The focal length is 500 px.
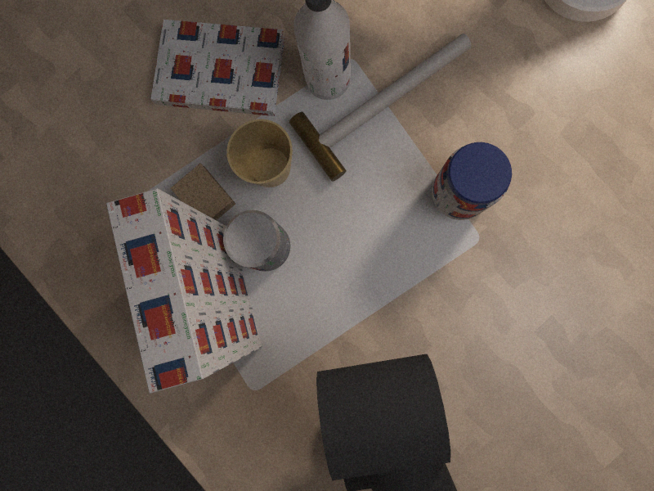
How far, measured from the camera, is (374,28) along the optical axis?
774 mm

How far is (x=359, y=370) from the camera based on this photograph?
0.46m

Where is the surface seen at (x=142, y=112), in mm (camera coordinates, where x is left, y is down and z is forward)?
(287, -207, 781)

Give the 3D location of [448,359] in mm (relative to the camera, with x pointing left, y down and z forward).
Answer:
(-174, 163, 717)

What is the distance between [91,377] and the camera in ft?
5.54

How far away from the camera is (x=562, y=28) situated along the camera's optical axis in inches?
29.81

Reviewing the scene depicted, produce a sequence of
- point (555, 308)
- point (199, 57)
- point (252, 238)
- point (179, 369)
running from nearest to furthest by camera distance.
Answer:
point (179, 369) < point (252, 238) < point (555, 308) < point (199, 57)

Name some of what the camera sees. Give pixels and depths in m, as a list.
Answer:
- box (181, 290): 0.457 m
- hammer (371, 108): 0.735 m
- book (218, 67): 0.759 m

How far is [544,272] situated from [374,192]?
0.891 feet

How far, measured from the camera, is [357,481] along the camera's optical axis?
1.867ft

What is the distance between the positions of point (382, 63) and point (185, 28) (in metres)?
0.31

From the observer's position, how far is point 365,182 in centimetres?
75.0

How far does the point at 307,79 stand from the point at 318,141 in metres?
0.09

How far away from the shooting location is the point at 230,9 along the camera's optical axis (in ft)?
2.59

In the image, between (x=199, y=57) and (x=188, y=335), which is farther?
(x=199, y=57)

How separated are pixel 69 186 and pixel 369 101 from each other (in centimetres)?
47.8

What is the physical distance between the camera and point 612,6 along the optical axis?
722 millimetres

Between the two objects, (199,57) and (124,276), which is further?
(199,57)
